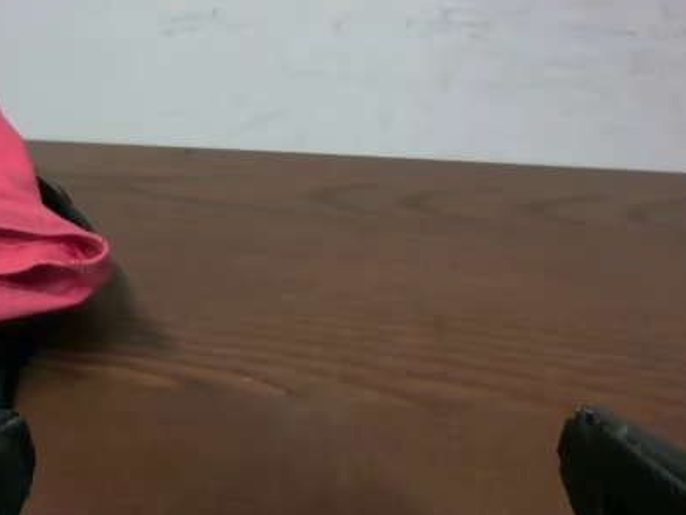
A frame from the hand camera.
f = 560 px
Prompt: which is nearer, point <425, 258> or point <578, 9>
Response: point <425, 258>

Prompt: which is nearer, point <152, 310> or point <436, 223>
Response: point <152, 310>

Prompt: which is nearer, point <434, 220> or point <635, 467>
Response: point <635, 467>

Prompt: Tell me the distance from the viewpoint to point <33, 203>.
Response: about 249 millimetres

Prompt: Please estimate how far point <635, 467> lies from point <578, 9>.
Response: about 541 millimetres

